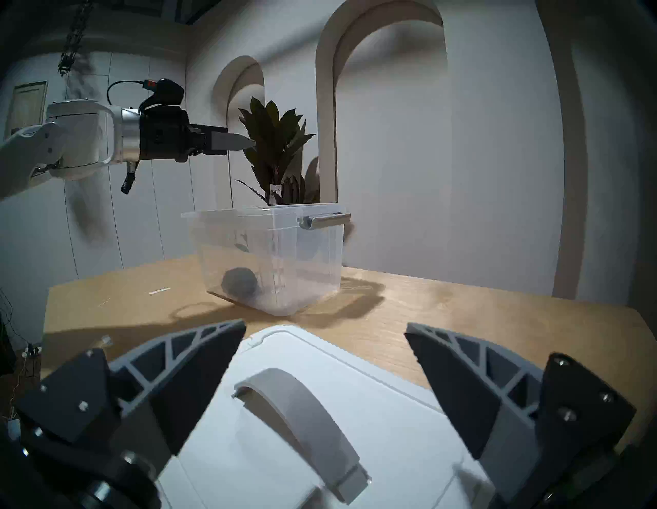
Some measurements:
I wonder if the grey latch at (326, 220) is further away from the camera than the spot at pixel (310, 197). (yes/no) No.
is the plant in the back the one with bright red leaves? No, the plant's leaves are dark green.
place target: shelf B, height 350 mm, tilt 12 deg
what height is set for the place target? 350 mm
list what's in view clear bin, white lid, plant, wooden table, robot arm, gripper fingers
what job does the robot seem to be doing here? It looks like it's handling the lid of a storage bin, maybe to put it on.
